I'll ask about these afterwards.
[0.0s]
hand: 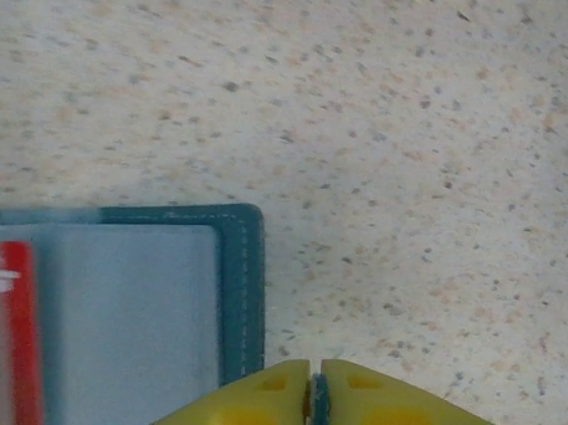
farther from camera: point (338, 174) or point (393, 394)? point (338, 174)
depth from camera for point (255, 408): 0.072 m
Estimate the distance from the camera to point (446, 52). 0.153 m
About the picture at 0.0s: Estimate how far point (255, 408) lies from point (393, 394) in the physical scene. 0.021 m
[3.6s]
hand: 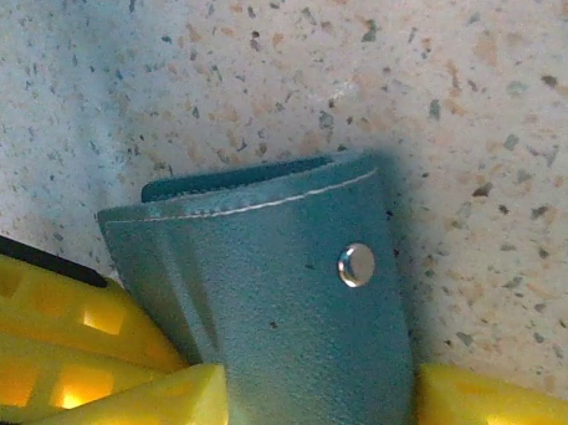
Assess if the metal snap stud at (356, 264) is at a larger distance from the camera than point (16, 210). no
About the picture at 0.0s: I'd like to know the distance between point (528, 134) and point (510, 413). 0.092 m
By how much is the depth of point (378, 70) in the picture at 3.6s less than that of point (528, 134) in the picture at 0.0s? 0.071 m
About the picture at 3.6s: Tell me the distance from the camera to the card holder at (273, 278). 0.076 m
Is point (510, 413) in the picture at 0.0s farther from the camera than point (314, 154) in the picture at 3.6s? yes
